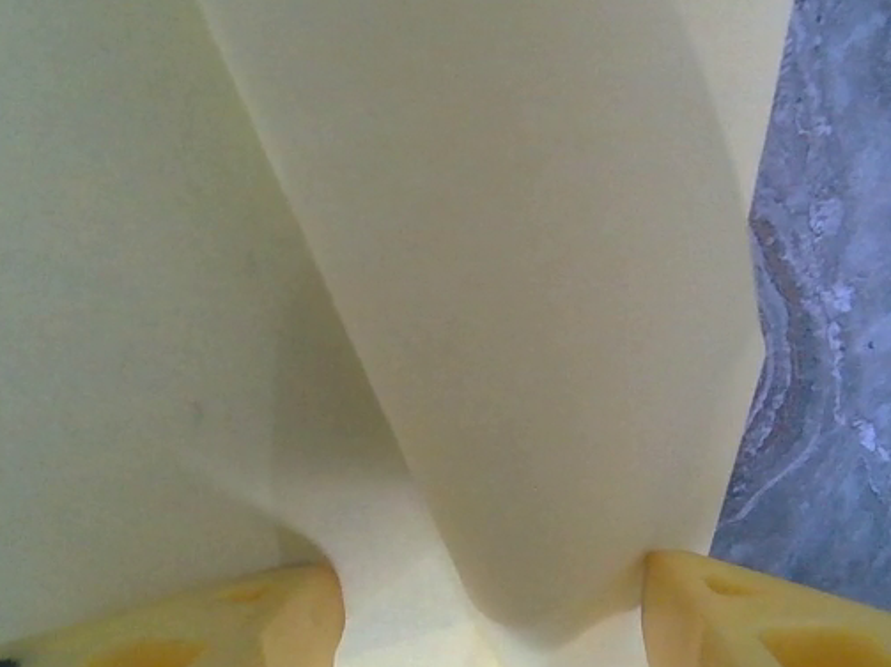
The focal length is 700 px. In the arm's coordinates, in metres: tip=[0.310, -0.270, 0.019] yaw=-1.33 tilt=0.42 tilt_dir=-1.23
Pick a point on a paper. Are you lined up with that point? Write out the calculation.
Paper: pixel (512, 259)
Going straight down, the gripper lands at: (460, 563)
Offset right in the picture ≈ 0.007 m
Offset up in the picture ≈ 0.045 m
Picture right, in the arm's axes = (cos(yaw), sin(yaw)) = (cos(-1.33), sin(-1.33)) = (0.238, -0.971)
Picture up, in the arm's axes = (-sin(yaw), cos(yaw)) = (0.971, 0.238)
Move = offset right × picture right + offset up × picture up = 0.007 × (0.238, -0.971) + 0.045 × (0.971, 0.238) = (0.045, 0.004) m
Target = tip + move = (0.310, -0.270) + (0.045, 0.004) = (0.355, -0.266) m
Distance to move = √(0.045² + 0.004²) = 0.045 m
Lined up (within 0.02 m)? 0.045 ≥ 0.02, so no
